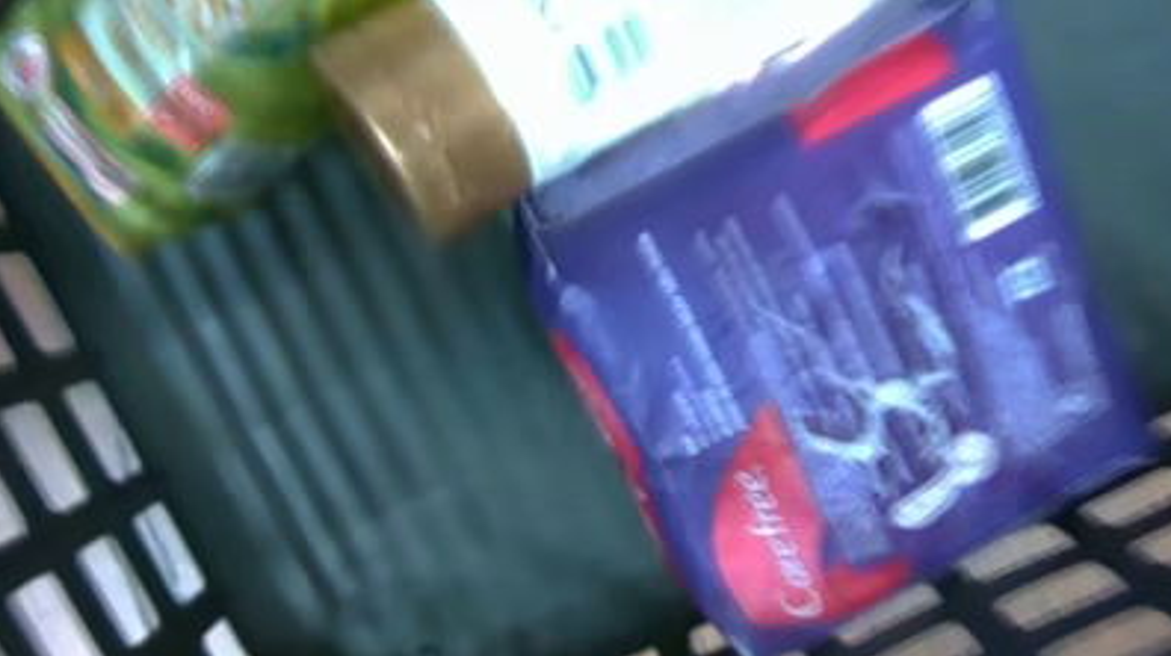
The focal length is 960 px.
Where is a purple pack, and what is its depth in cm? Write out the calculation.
Position in the image: (841, 350)
Edge pixels: (735, 93), (984, 543)
Size in pixels = √((984 − 735)² + (543 − 93)²) = 514 px
Real size ≈ 11.9 cm
Depth = focal length × real size ÷ size in pixels = 960 × 11.9 ÷ 514 = 22.2 cm
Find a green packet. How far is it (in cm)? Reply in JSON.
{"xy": [149, 81], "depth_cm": 19.5}
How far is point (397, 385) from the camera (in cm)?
26.5
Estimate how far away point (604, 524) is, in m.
0.28
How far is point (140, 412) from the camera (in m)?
0.26
